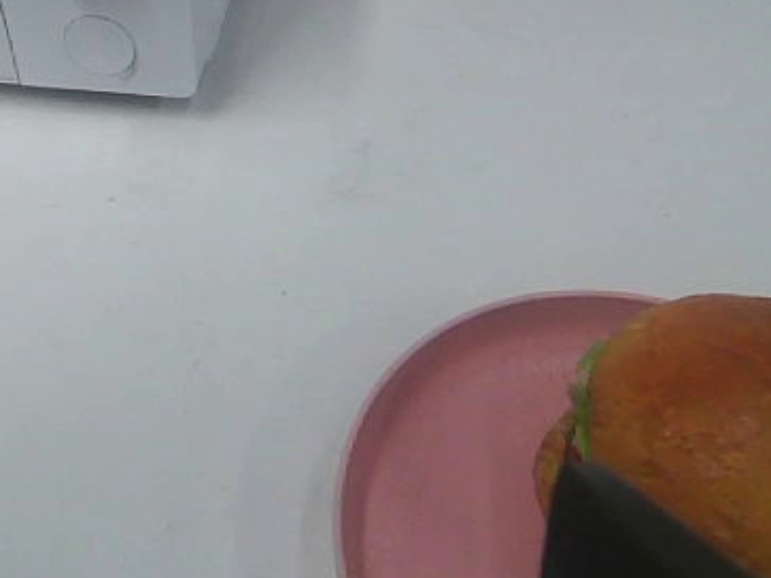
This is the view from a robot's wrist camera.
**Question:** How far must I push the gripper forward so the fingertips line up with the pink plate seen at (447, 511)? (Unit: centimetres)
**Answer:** Approx. 22.6 cm

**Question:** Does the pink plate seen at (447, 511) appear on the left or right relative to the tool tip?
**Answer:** Right

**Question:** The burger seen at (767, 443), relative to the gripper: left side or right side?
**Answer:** Right

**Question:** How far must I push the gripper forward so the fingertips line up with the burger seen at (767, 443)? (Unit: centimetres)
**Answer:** Approx. 15.7 cm

